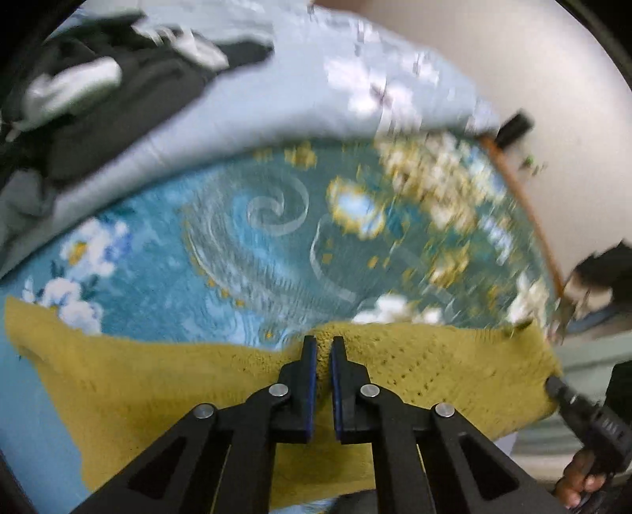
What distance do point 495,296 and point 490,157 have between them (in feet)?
2.00

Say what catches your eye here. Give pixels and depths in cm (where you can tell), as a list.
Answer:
- pale blue blanket (252, 107): 27.5 cm
- mustard knit garment (197, 380)
- teal floral bedspread (245, 244): 26.2 cm

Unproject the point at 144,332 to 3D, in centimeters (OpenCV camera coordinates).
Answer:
(-18.0, 5.9, 19.8)

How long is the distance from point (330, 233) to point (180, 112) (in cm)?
25.4

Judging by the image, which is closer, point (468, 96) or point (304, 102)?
point (304, 102)

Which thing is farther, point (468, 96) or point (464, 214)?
point (468, 96)

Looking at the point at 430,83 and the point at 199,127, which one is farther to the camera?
the point at 430,83

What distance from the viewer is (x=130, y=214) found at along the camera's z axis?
217 millimetres

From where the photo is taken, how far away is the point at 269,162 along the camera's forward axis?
300 millimetres

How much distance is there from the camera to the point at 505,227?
52.4cm

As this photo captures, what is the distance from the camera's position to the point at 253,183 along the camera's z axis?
0.940 ft

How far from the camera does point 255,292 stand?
0.820ft

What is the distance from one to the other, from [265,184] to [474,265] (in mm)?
400

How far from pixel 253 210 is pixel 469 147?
2.410 feet

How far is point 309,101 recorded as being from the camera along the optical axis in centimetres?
31.4

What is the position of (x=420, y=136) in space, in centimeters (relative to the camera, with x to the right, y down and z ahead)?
(22.8, -31.5, 45.2)

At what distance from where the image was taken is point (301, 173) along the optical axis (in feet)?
1.04

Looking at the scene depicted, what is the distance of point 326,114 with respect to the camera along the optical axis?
31.8 cm
